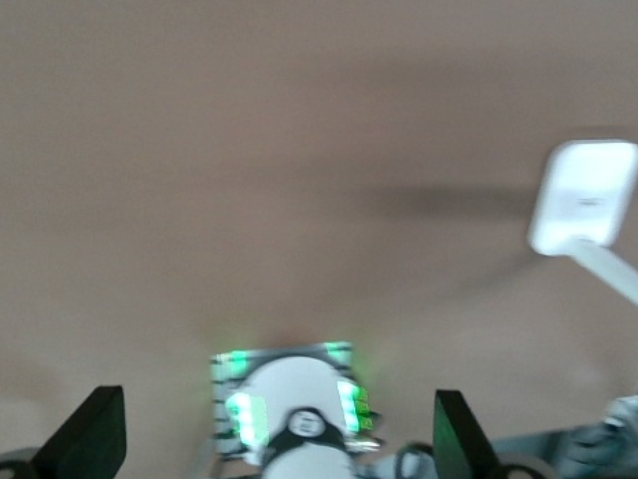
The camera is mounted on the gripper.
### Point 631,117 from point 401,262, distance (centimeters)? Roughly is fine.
roughly 35 centimeters

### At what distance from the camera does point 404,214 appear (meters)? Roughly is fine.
roughly 0.68 meters

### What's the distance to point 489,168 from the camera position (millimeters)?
roughly 670 millimeters

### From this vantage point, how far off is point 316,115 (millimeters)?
roughly 592 millimeters

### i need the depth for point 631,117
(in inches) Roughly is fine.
roughly 26 inches

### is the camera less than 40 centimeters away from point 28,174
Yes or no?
no

